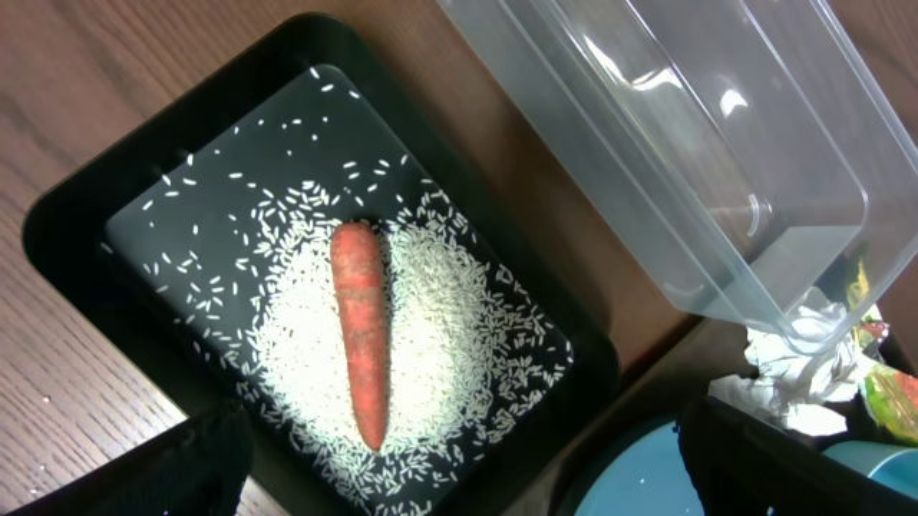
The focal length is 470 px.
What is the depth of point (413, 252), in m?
0.28
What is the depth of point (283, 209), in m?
0.27
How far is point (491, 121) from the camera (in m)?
0.30
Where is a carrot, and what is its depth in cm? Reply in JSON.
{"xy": [355, 248], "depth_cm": 25.3}
